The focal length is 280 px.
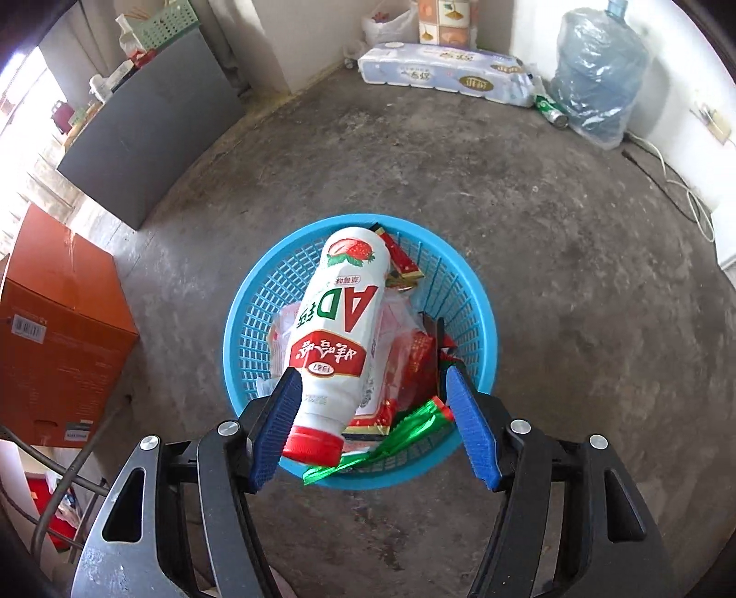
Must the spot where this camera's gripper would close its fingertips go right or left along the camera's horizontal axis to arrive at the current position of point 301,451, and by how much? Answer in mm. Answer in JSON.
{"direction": "left", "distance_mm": 44}

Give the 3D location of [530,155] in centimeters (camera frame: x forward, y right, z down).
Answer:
(52.4, 36.2, -34.3)

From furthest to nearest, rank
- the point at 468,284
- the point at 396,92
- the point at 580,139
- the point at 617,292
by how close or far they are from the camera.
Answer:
1. the point at 396,92
2. the point at 580,139
3. the point at 617,292
4. the point at 468,284

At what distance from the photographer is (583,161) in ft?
1.652

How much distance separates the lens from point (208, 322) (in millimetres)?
509

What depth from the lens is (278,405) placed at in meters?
0.087

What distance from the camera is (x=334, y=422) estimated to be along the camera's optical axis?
0.159m

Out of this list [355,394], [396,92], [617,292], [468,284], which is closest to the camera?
[355,394]

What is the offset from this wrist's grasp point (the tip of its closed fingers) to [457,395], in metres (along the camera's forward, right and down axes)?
(-0.025, 0.031, 0.000)

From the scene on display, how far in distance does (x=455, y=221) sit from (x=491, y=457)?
484 millimetres

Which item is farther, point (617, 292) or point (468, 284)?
point (617, 292)

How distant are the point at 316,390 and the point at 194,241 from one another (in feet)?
2.060

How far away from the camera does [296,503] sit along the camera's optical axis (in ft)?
1.254

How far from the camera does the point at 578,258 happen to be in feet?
1.433

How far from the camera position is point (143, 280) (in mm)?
587

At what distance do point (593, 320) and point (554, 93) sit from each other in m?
0.653

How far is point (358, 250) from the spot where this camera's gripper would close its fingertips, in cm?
12.0

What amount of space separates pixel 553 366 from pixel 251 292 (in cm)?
45.2

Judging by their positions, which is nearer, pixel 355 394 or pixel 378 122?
pixel 355 394

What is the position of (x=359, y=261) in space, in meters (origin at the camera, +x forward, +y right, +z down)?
(0.215, -0.012, -0.031)

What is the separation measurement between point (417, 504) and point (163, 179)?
41.95 inches

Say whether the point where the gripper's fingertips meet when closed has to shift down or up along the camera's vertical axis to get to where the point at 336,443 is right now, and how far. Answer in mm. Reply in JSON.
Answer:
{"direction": "down", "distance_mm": 49}

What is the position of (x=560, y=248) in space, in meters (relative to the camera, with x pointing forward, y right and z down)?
(0.448, 0.352, -0.102)

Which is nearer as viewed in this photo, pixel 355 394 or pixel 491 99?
pixel 355 394

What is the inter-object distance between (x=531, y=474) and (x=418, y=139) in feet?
2.219

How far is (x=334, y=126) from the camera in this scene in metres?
0.633

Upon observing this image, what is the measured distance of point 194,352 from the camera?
0.495 metres
